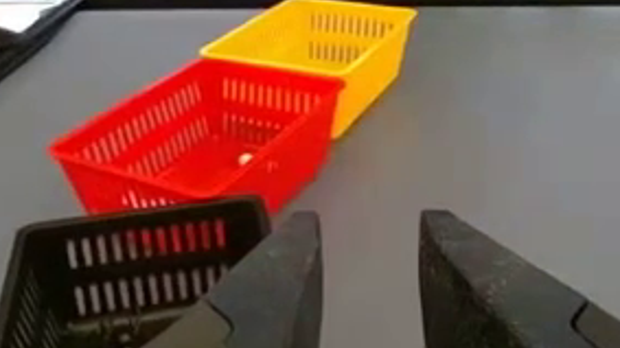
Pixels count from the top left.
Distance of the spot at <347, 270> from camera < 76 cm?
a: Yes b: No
a
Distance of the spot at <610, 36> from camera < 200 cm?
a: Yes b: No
a
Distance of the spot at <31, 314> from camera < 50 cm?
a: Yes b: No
a
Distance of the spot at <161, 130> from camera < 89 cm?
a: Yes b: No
a
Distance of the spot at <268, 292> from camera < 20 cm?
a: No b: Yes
b
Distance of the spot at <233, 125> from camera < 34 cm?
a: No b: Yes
a
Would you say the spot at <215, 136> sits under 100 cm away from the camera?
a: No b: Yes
b
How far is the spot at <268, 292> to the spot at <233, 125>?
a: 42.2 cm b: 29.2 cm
a
